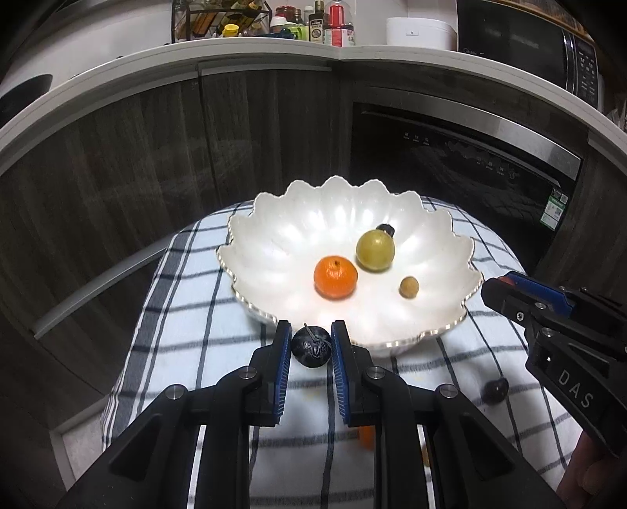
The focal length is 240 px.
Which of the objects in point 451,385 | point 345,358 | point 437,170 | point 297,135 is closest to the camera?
point 451,385

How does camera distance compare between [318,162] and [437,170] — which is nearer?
[437,170]

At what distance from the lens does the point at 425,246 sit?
30.0cm

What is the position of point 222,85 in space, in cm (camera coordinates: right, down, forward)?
(-17.3, -35.6, 35.2)

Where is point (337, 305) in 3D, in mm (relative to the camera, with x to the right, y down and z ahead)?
(29, 41, 253)

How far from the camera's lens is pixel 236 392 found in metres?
0.07

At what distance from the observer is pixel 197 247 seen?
1.100ft

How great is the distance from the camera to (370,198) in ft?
1.15

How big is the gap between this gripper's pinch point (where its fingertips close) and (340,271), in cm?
12.1

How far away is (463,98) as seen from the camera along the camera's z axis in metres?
0.34

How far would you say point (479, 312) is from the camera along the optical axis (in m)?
0.24

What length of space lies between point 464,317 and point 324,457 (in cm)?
15.5

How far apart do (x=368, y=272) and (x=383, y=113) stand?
46.4cm

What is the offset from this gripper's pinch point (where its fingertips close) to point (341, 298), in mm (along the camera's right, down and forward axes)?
(34, 0, 130)

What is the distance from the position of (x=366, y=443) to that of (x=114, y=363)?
666 mm

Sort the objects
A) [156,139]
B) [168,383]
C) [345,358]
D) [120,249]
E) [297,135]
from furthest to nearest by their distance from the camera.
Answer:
[297,135] → [120,249] → [156,139] → [168,383] → [345,358]

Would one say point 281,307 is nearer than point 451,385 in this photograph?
No

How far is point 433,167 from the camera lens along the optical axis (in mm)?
489

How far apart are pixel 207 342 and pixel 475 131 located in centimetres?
59.9

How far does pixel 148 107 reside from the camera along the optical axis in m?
0.28

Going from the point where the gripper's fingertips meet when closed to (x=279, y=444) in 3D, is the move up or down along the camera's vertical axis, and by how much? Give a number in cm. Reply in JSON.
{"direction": "down", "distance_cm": 10.6}

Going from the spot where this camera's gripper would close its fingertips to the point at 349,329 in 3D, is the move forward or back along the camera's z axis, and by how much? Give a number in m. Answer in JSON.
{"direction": "forward", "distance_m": 0.099}

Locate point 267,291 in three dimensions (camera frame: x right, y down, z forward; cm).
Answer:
(-4.6, 2.7, 25.4)

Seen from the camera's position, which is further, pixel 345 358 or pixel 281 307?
pixel 281 307

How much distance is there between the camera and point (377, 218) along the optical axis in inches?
13.65

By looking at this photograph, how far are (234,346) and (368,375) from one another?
0.18 metres

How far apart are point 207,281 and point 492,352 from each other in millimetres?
349
